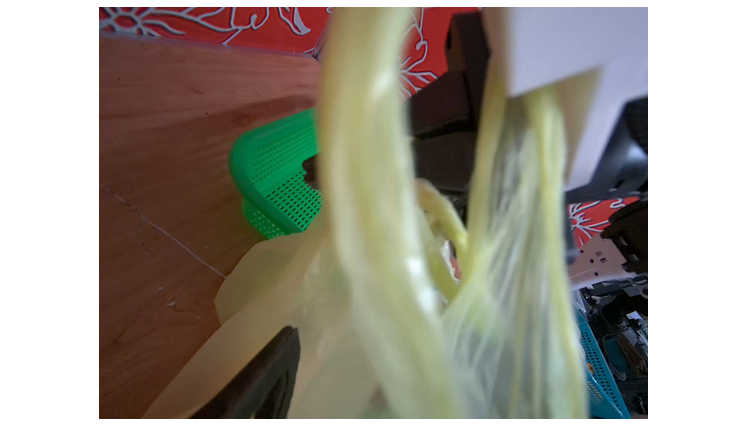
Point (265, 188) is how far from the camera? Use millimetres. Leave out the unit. 366
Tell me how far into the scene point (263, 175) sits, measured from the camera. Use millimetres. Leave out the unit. 349
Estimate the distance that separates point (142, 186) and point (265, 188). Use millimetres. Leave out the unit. 130
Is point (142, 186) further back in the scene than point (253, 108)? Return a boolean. false
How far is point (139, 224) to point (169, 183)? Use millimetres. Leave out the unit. 57
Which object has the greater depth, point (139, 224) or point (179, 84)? point (179, 84)
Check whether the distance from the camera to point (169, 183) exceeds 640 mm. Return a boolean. false
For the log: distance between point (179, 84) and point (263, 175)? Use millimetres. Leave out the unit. 189
